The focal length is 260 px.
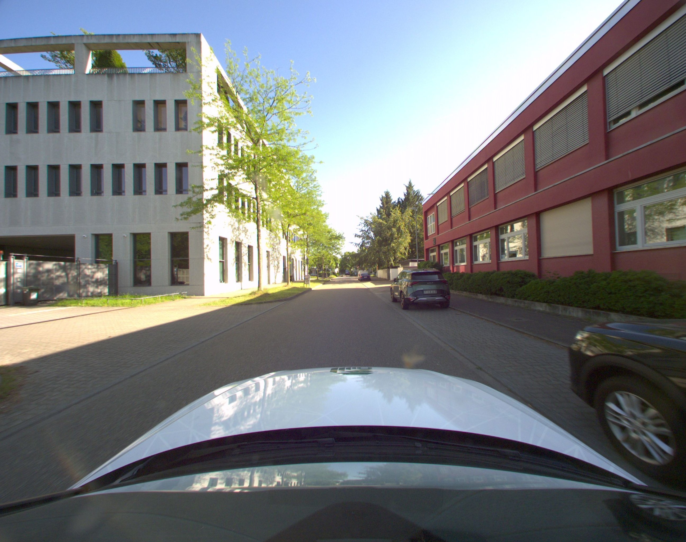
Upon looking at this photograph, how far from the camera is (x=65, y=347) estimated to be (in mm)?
5442

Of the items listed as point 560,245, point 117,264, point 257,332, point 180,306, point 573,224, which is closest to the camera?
point 257,332

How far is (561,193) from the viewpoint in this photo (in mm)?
9418

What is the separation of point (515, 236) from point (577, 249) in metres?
4.74

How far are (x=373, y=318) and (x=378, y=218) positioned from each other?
3598 centimetres

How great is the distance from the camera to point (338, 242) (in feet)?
192

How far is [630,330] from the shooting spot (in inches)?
79.7

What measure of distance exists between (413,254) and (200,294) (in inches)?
1376

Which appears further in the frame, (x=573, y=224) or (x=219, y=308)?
(x=219, y=308)

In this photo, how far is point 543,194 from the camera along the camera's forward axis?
10.3 meters

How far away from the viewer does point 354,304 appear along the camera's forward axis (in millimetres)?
12189

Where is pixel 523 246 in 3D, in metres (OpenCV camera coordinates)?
(8.25, -1.06, 12.06)

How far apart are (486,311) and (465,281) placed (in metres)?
5.67

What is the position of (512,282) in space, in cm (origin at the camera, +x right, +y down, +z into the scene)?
(654, 51, 1019)

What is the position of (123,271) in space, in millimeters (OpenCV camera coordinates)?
(-15854, 117, 18129)

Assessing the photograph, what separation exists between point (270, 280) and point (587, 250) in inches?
1225

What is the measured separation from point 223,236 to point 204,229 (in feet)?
9.14

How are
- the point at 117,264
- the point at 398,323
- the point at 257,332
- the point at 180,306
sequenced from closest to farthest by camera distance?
the point at 257,332 → the point at 398,323 → the point at 180,306 → the point at 117,264

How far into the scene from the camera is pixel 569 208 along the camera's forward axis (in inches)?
377

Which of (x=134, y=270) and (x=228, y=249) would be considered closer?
(x=134, y=270)

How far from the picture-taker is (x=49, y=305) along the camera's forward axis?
12411 mm

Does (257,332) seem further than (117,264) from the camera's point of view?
No

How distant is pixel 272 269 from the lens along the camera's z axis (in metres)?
34.9
